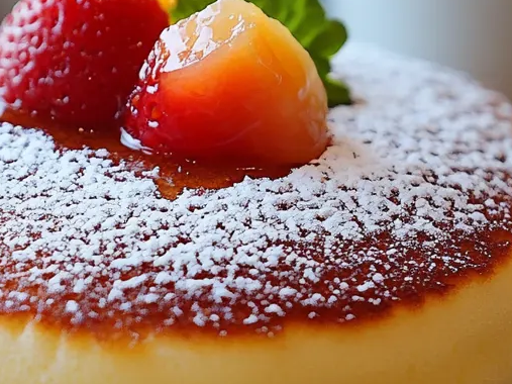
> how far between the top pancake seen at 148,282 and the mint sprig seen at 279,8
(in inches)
2.8
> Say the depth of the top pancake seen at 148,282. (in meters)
0.282
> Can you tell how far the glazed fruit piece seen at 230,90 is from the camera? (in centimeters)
30.0
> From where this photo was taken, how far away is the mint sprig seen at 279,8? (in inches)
13.1
